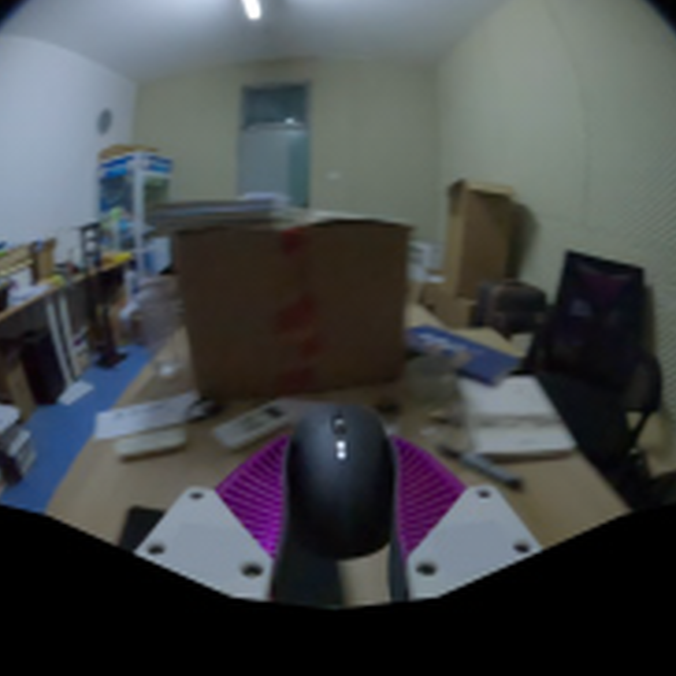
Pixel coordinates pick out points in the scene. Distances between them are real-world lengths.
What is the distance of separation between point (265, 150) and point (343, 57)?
1561mm

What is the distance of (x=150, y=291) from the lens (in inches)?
22.44

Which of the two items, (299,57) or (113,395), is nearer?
(113,395)

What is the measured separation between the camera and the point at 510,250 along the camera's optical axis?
2.141 meters

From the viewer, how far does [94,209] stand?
256.7 cm

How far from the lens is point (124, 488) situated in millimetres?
336

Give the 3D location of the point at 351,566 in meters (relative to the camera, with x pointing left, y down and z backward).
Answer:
(-0.014, 0.239, -0.275)

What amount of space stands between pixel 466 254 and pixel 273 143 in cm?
259.2

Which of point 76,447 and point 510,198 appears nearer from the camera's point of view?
point 76,447

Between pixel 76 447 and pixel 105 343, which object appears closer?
pixel 76 447

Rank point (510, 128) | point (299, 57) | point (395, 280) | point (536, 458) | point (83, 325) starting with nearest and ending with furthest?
point (536, 458)
point (395, 280)
point (510, 128)
point (83, 325)
point (299, 57)

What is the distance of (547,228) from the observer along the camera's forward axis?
1.654 metres

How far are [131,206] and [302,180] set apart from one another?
6.365ft

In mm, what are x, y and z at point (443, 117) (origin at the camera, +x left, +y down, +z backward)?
(-1239, -2516, -2957)

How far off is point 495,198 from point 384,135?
80.71 inches

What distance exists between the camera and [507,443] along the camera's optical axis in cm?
42.0

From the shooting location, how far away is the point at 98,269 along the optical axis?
2036mm

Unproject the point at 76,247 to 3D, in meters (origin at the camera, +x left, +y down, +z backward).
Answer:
(2.542, -0.824, -2.267)

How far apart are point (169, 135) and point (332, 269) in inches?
156.54

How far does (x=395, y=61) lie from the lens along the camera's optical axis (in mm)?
2807

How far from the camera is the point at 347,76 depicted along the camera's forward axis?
9.505 feet

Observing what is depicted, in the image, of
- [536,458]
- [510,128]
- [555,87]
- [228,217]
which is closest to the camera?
[536,458]

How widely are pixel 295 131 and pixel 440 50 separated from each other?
202.8 centimetres
